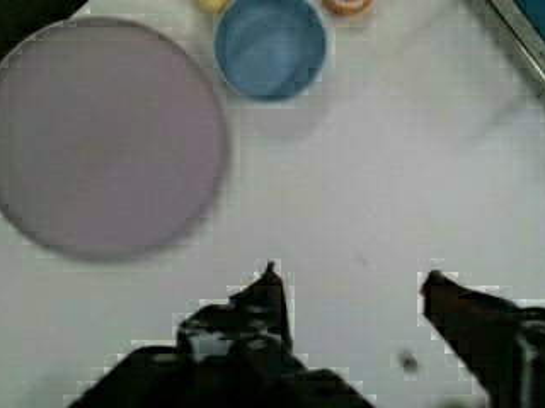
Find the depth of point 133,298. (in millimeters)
537 millimeters

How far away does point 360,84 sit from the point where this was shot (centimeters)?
55.1 centimeters

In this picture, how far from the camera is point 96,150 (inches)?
20.1 inches

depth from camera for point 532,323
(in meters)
0.128 meters

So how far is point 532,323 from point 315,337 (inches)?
16.9 inches

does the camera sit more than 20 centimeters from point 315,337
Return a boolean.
True

